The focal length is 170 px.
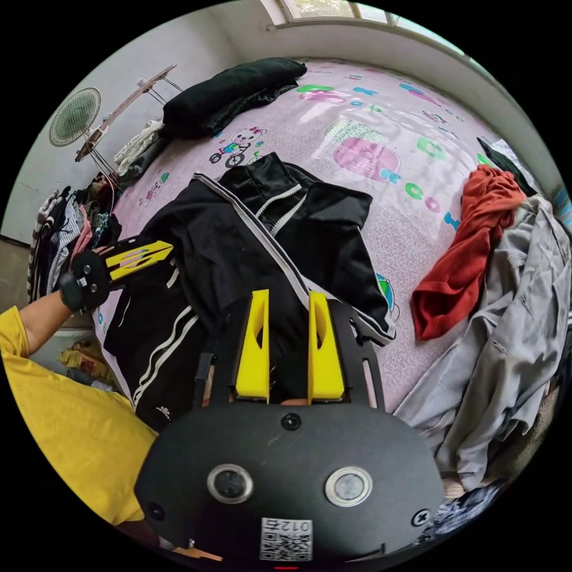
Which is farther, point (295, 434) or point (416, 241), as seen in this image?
point (416, 241)

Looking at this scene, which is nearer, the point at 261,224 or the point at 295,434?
the point at 295,434

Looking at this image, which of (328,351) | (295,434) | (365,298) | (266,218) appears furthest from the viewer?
(266,218)

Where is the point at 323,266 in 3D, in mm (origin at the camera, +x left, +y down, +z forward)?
(-50, -34, 226)

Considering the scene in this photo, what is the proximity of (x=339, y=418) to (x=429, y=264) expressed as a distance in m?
0.280

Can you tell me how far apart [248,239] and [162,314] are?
234mm

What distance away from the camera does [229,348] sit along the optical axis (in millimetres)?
74

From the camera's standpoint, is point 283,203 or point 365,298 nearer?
point 365,298

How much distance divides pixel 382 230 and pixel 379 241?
0.069ft

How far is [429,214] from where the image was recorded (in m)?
0.215

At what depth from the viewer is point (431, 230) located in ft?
0.695

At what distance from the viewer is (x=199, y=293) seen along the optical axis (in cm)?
24.0

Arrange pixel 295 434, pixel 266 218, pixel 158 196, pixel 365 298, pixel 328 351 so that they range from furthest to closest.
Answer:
pixel 158 196 > pixel 266 218 > pixel 365 298 > pixel 328 351 > pixel 295 434

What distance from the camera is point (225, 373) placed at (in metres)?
0.063

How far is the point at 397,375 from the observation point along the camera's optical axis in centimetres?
19.9

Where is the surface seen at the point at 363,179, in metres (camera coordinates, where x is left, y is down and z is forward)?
(-0.140, -0.203, 0.247)

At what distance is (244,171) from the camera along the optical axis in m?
0.247

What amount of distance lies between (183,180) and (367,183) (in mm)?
459

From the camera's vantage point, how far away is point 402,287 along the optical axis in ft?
0.706

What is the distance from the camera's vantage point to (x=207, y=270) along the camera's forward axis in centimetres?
23.4

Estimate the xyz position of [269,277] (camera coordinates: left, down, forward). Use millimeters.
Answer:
(22, -18, 213)

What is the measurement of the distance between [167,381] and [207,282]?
22.3cm
